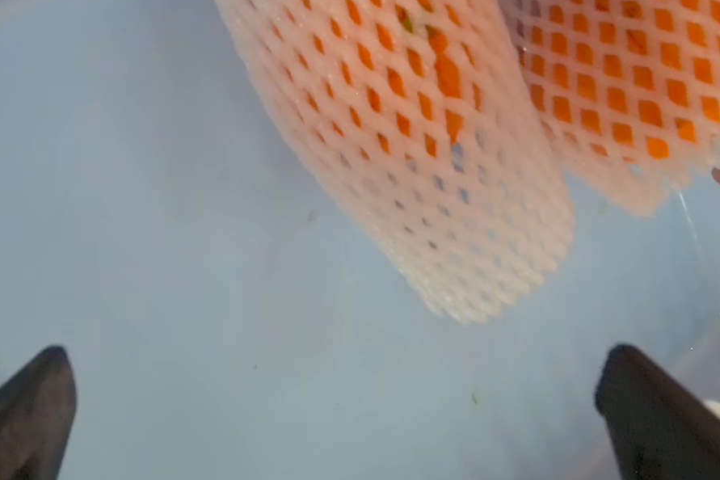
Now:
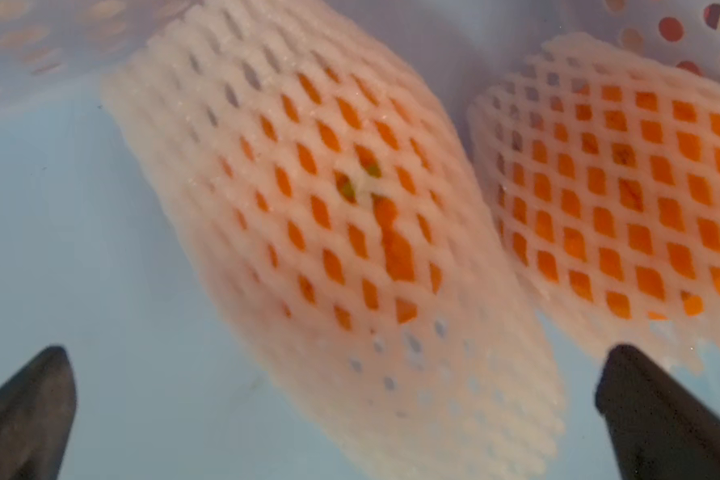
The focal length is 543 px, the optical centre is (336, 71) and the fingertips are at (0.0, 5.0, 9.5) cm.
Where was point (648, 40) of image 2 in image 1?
out of view
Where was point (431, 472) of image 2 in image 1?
[462, 262]
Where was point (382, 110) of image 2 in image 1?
out of view
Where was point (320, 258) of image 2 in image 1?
[385, 75]
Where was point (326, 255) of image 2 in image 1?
[390, 73]
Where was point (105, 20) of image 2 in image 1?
out of view
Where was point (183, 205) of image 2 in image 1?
[264, 38]
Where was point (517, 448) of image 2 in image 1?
[535, 248]
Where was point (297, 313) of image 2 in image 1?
[366, 121]
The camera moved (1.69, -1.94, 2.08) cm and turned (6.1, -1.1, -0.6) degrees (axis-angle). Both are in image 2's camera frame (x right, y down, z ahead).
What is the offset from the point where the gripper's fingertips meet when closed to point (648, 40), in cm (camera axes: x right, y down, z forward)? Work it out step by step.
Match in image 1: out of view, so can't triangulate
Depth by eye ≈ 19.0 cm
Right of the camera = (x - centre x) × depth / focal length = (648 - 336) × 19.0 / 543 = 10.9 cm
Down from the camera = (y - centre y) × depth / focal length = (40 - 71) × 19.0 / 543 = -1.1 cm
Offset = (right, down, depth) - fingertips = (10.9, -1.1, 19.0) - (0.0, 5.0, 9.5) = (10.9, -6.1, 9.5) cm
Is that point where the fingertips would close? no
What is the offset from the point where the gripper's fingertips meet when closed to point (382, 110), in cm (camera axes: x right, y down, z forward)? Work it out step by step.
Match in image 1: out of view, so can't triangulate
Depth by eye ≈ 11.5 cm
Right of the camera = (x - centre x) × depth / focal length = (382 - 336) × 11.5 / 543 = 1.0 cm
Down from the camera = (y - centre y) × depth / focal length = (110 - 71) × 11.5 / 543 = 0.8 cm
Offset = (right, down, depth) - fingertips = (1.0, 0.8, 11.5) - (0.0, 5.0, 9.5) = (1.0, -4.2, 2.0) cm
Is that point where the fingertips would close? no
